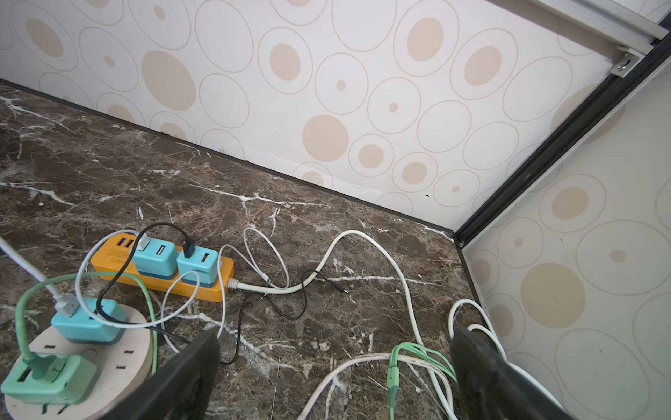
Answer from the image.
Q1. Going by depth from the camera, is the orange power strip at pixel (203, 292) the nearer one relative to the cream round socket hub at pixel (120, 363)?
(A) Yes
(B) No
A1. (B) No

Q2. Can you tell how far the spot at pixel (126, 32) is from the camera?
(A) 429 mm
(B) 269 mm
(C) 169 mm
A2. (A) 429 mm

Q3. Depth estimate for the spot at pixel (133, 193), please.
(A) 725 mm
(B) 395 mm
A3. (B) 395 mm

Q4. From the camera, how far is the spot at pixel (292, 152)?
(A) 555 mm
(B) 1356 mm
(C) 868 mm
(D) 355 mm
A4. (A) 555 mm

